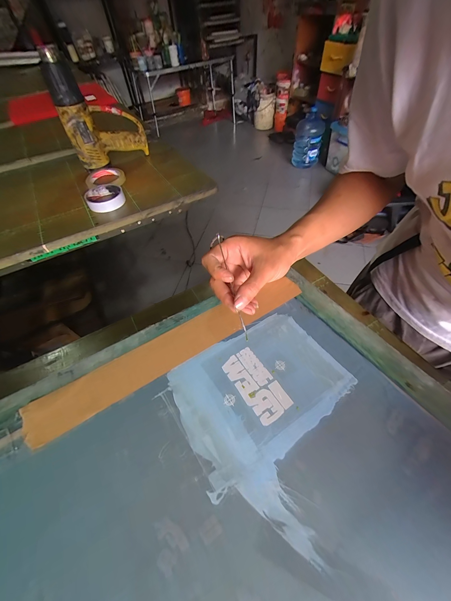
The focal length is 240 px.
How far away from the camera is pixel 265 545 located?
18.0 centimetres

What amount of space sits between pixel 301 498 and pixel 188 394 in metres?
0.131

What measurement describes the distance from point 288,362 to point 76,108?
69.7cm

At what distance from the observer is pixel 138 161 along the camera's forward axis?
701mm

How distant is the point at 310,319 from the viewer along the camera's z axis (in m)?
0.316

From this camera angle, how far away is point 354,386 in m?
0.259

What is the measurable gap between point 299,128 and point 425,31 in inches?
105.24

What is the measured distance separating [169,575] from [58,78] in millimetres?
815

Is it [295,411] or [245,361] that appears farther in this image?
[245,361]

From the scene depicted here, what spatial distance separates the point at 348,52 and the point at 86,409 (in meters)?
2.788

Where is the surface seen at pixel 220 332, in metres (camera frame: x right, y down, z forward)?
(-0.006, 0.039, 0.299)

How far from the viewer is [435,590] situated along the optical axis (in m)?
0.170

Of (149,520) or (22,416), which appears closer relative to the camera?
(149,520)

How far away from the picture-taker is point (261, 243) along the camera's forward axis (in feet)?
1.001

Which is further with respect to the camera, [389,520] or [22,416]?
[22,416]

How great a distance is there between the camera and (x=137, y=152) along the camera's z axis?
2.289ft

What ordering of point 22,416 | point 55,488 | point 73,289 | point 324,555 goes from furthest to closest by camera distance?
1. point 73,289
2. point 22,416
3. point 55,488
4. point 324,555

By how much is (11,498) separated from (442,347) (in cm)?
62.5

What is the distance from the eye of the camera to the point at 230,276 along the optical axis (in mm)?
283

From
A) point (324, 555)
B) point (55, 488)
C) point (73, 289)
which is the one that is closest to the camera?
point (324, 555)

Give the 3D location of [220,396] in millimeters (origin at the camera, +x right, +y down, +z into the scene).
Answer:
(-5, 99, 251)

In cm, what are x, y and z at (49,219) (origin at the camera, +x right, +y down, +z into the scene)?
(-38.3, -17.7, 52.7)

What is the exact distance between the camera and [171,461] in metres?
0.214
